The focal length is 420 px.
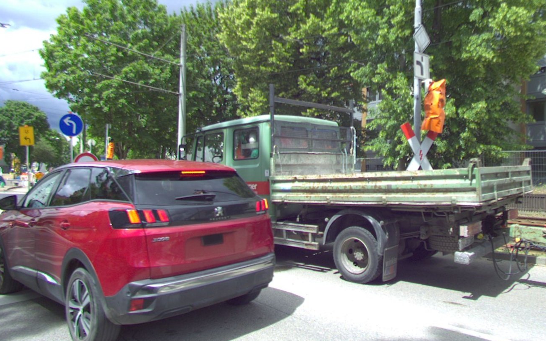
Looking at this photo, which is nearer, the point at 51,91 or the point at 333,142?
the point at 333,142

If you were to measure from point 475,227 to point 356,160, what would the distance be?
3302mm

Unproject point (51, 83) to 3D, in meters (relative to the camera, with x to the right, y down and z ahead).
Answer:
(-13.90, -5.35, 28.14)

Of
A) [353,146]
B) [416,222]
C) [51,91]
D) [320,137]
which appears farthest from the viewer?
[51,91]

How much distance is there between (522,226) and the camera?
4.77 meters

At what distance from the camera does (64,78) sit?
28065 millimetres

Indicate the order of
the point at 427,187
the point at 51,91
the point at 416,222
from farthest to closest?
the point at 51,91, the point at 416,222, the point at 427,187

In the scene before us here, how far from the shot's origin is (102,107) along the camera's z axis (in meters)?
28.3

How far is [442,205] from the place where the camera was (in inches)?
176

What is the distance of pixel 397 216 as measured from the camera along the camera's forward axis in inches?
221

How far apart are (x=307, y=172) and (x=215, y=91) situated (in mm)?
27996

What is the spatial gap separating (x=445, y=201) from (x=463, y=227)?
0.42 m

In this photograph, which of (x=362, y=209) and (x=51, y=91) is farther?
(x=51, y=91)

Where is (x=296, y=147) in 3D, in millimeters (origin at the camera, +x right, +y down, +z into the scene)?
(412, -371, 6973)

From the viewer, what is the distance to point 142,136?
99.6 ft

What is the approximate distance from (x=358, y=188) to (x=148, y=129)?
107ft

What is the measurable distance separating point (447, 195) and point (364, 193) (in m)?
1.06

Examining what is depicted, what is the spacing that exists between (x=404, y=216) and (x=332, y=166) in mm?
2192

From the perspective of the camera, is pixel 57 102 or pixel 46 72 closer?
pixel 57 102

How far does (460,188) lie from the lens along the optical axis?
14.0 ft

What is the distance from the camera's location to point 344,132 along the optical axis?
7.72m

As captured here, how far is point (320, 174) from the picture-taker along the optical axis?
727cm

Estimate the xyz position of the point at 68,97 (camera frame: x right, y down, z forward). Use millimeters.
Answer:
(-13046, -4563, 28603)
